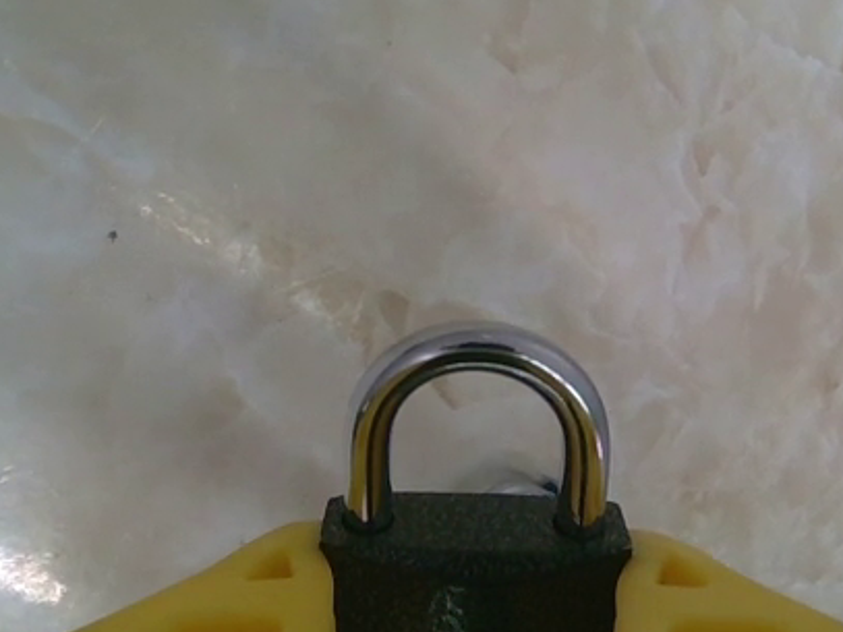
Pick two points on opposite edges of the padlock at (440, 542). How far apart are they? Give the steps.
True span: about 3.2 cm
Edge pixels: (322, 542), (630, 542)
Span in pixels = 630 - 322 = 308 px
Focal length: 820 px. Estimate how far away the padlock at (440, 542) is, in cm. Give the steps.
Depth = focal length * true span / span in pixels = 820 * 3.2 / 308 = 8.5 cm
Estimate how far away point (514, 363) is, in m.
0.077
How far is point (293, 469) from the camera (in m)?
0.210
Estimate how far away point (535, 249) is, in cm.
23.3
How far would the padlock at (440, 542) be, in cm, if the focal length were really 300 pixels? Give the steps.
Depth = focal length * true span / span in pixels = 300 * 3.2 / 308 = 3.1 cm
